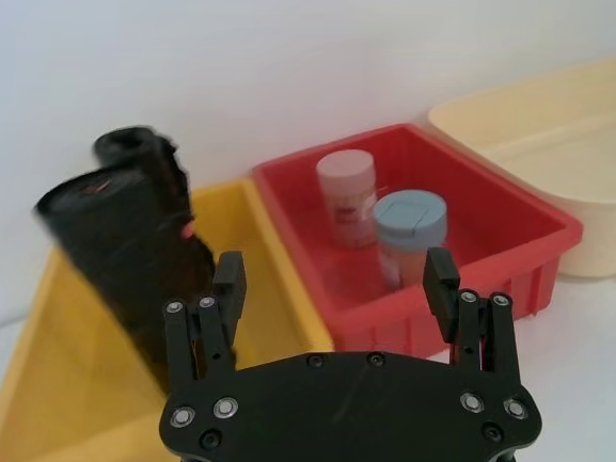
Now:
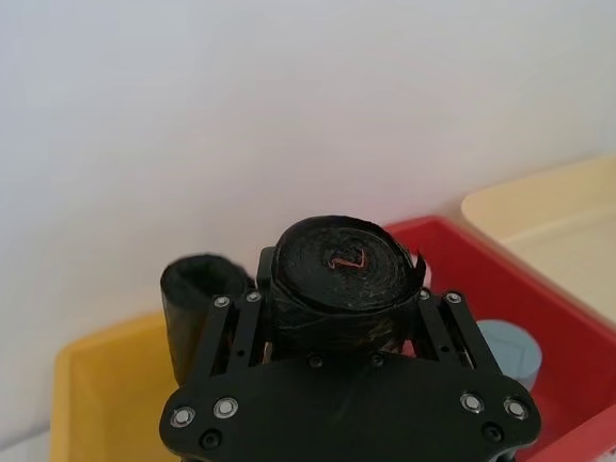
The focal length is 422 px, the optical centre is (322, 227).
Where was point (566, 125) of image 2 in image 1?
[558, 31]
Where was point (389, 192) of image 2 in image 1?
[350, 102]
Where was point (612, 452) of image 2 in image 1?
[532, 311]
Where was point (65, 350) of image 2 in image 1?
hidden
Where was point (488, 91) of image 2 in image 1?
out of view
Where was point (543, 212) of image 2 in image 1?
[532, 122]
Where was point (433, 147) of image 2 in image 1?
[394, 56]
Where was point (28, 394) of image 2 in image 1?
[36, 270]
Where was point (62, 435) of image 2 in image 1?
[47, 284]
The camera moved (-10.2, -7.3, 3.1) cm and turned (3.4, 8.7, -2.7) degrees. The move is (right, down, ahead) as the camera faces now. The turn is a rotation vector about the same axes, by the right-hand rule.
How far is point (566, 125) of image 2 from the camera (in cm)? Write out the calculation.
Same point in image 1: (558, 31)
Lens distortion: small
Corrected for the turn = (558, 31) rotated by (-3.4, -8.7, 2.7) degrees = (483, 82)
Parallax in x = 483 - 566 = -83 px
Pixels from centre = 483 - 322 = 161 px
Depth = (focal length × move right - pixels from centre × move ahead) / parallax = (422 × (-10.2) - 161 × 3.1) / (-83) = (-4304.4 - 499.1) / (-83) = -4803.5 / (-83) = 57.9 cm
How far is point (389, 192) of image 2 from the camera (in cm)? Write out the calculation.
Same point in image 1: (350, 102)
Lens distortion: small
Corrected for the turn = (350, 102) rotated by (-3.4, -8.7, 2.7) degrees = (291, 129)
Parallax in x = 291 - 389 = -98 px
Pixels from centre = 291 - 322 = -31 px
Depth = (focal length × move right - pixels from centre × move ahead) / parallax = (422 × (-10.2) - (-31) × 3.1) / (-98) = (-4304.4 - (-96.1)) / (-98) = -4208.3 / (-98) = 42.9 cm
